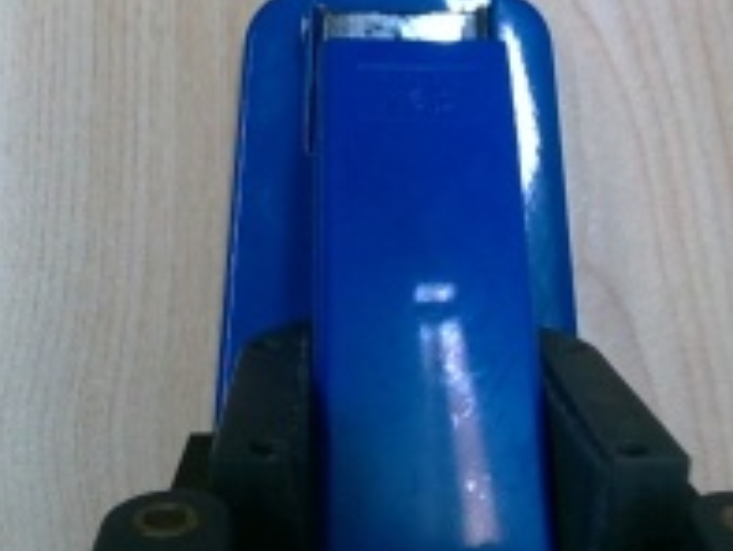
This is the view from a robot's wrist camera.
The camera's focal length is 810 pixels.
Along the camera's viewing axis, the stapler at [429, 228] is 0.089 m out.
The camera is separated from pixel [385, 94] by 0.096 m.
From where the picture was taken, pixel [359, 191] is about 0.091 m away.
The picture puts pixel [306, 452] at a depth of 0.076 m.
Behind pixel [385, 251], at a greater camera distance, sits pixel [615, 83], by 0.051 m.
